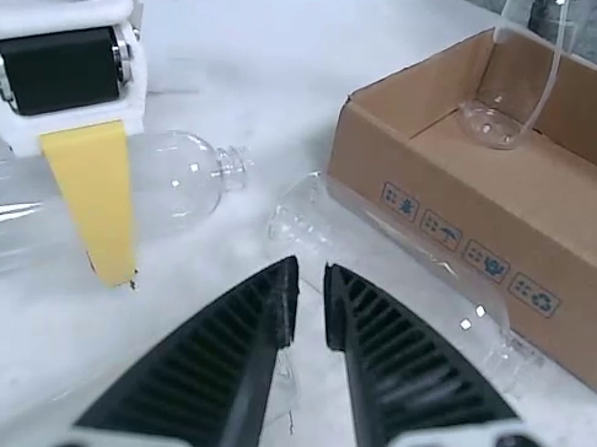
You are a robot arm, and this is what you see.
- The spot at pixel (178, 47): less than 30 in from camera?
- Yes
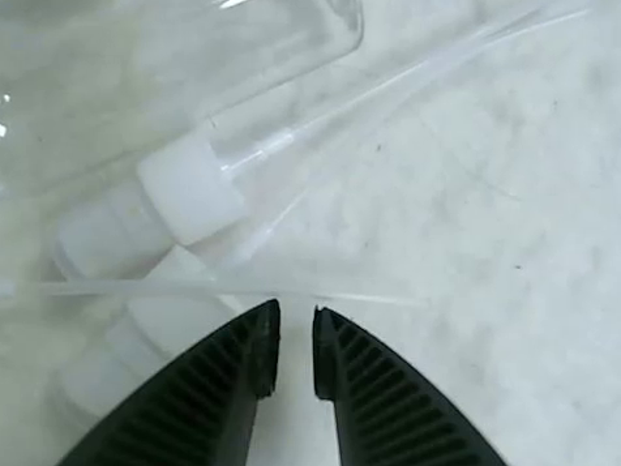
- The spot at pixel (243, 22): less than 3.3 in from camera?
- No
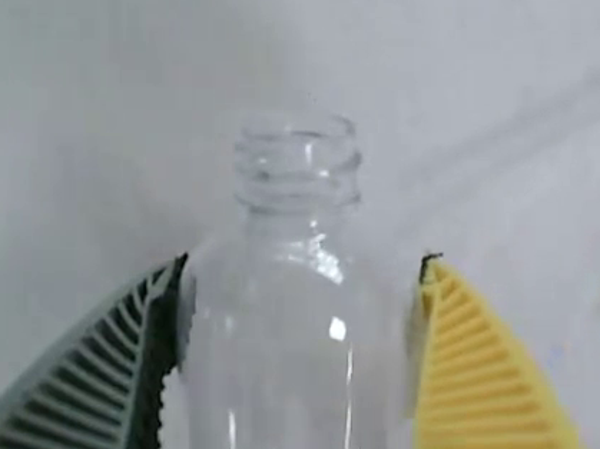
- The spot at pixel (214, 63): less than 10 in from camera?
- Yes
